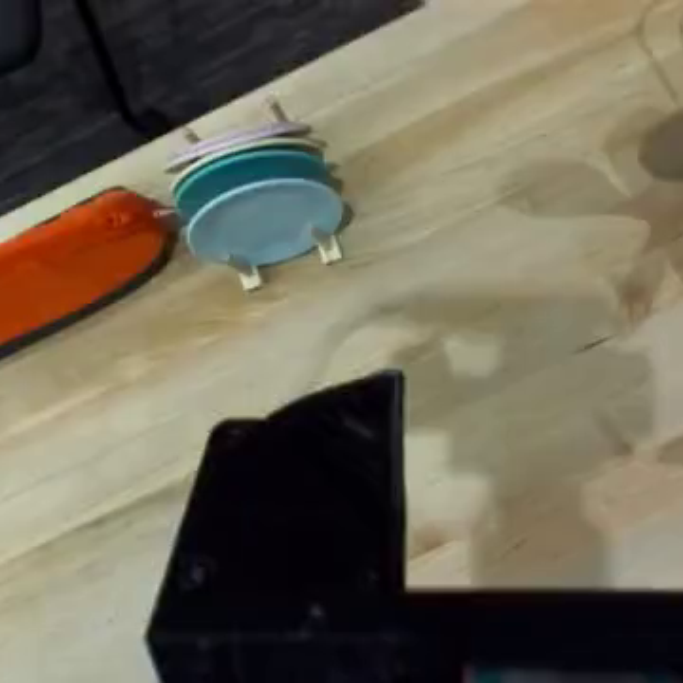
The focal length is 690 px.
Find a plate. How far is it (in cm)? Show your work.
Location: (255, 226)
Endpoints: (188, 242), (342, 203)
Span in pixels = √((342 − 188)² + (242 − 203)²) = 159 px
Physical span ≈ 11.4 cm
Distance from the camera = focal length × physical span ÷ span in pixels = 690 × 11.4 ÷ 159 = 49.5 cm
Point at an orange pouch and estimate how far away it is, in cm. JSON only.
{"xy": [19, 291], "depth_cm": 51.5}
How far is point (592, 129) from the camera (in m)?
0.563
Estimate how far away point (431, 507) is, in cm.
54.5
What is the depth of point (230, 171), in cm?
45.8
